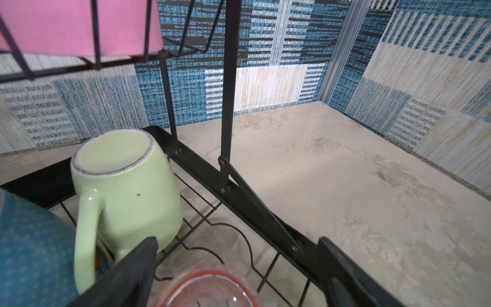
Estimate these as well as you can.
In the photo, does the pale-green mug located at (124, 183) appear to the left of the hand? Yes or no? Yes
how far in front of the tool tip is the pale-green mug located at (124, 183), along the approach 3.6 cm
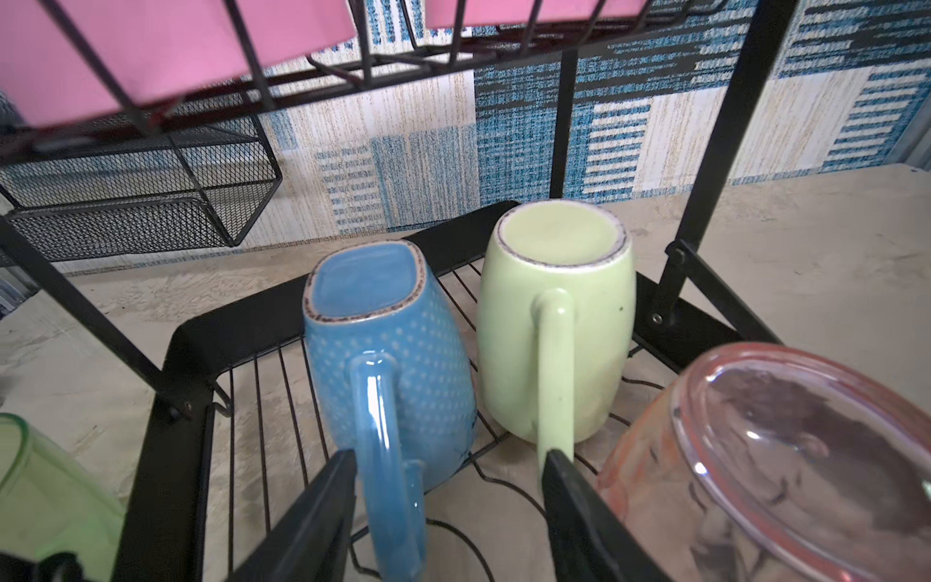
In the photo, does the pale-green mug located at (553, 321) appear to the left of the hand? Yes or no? No
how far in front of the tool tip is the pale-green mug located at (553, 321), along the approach 4.6 cm
